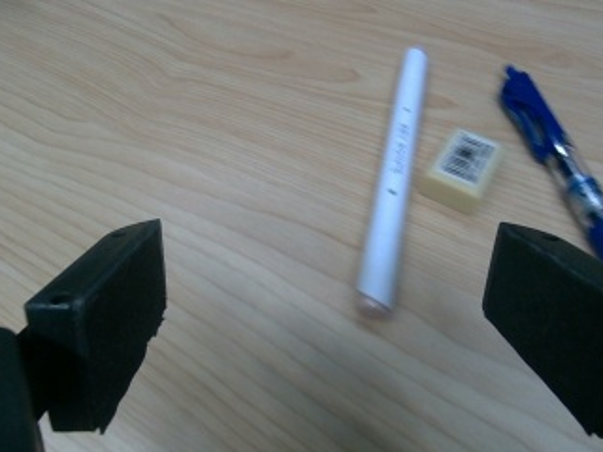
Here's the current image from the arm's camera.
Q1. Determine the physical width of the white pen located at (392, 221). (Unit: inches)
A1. About 0.5 in, judging by the image.

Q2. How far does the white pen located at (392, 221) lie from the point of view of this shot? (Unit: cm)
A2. Looks like 15.0 cm.

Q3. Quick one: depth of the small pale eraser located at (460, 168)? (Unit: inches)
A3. That's 6.3 in.

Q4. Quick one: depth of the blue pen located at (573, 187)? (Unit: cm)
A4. About 15.8 cm.

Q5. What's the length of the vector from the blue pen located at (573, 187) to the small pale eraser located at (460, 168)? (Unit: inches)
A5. Around 1.7 in.

